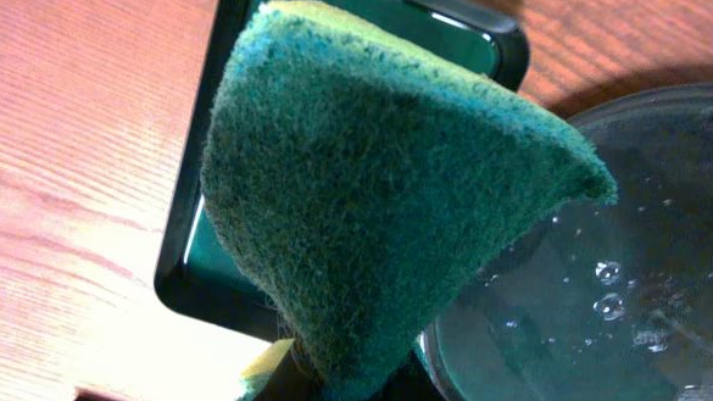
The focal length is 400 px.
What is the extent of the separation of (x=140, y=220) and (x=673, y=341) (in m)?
0.458

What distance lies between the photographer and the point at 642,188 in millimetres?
299

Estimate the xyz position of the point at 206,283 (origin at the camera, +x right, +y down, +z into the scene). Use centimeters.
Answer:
(-12.6, 6.9, 32.9)

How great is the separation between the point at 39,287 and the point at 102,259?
6.9 centimetres

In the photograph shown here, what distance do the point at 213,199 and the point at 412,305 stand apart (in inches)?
1.55

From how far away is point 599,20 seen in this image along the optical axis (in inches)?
10.53

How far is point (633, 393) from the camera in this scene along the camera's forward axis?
0.357 m

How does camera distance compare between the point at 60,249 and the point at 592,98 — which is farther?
the point at 60,249

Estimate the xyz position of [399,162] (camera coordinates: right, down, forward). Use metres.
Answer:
(0.007, -0.006, 0.062)

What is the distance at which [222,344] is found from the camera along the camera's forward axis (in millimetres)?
356

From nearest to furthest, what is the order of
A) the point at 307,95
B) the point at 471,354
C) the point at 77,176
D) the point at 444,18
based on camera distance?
the point at 307,95, the point at 444,18, the point at 77,176, the point at 471,354

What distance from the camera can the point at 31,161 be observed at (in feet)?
0.990

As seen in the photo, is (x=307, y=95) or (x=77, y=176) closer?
(x=307, y=95)

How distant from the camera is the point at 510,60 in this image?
255 millimetres

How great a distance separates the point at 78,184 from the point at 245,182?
31.4 cm

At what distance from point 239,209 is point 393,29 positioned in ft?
0.770

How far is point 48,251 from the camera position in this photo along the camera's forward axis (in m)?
0.327

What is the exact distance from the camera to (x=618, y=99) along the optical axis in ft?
0.924

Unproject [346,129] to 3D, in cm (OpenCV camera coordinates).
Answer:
(-0.2, -1.1, 6.2)

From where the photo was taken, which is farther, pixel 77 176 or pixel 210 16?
pixel 77 176

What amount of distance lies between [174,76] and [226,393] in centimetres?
28.9

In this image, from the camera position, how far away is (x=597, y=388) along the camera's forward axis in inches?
13.99

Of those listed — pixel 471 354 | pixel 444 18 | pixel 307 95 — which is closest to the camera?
pixel 307 95
